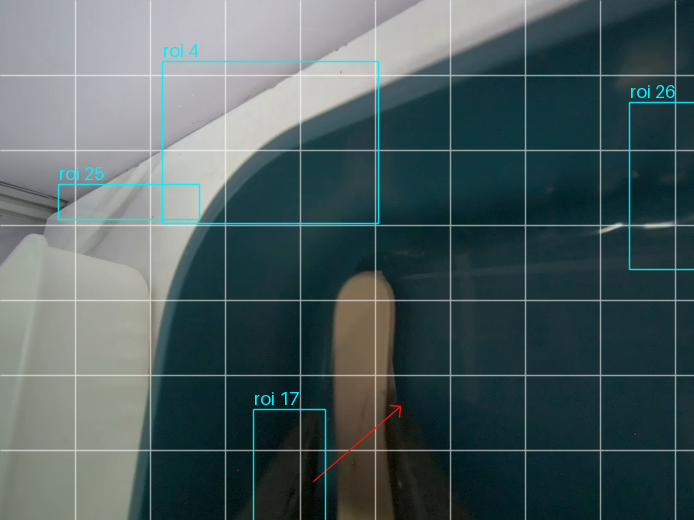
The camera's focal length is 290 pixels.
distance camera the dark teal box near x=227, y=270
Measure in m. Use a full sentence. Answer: The dark teal box near x=227, y=270 has a depth from the camera of 0.088 m.
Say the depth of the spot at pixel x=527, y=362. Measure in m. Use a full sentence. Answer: The camera sees the spot at pixel x=527, y=362 at a depth of 0.086 m.
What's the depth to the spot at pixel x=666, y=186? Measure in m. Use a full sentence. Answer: From where the picture was taken, the spot at pixel x=666, y=186 is about 0.069 m away.
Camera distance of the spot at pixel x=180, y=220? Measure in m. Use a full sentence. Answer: The z-distance from the camera to the spot at pixel x=180, y=220 is 0.221 m.
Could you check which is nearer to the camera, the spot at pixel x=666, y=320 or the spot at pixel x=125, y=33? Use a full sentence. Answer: Looking at the spot at pixel x=666, y=320 and the spot at pixel x=125, y=33, the camera sits closer to the spot at pixel x=666, y=320.
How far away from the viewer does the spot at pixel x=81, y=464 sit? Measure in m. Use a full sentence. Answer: The image puts the spot at pixel x=81, y=464 at a depth of 0.149 m.
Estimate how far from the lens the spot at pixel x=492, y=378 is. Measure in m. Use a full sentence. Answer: Looking through the camera, the spot at pixel x=492, y=378 is about 0.090 m away.
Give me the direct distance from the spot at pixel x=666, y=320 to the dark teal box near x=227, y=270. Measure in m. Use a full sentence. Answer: In the real scene, the spot at pixel x=666, y=320 and the dark teal box near x=227, y=270 are separated by 0.117 m, point to point.
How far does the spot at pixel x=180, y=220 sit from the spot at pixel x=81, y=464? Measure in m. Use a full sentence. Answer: distance from the spot at pixel x=81, y=464 to the spot at pixel x=180, y=220 is roughly 0.143 m
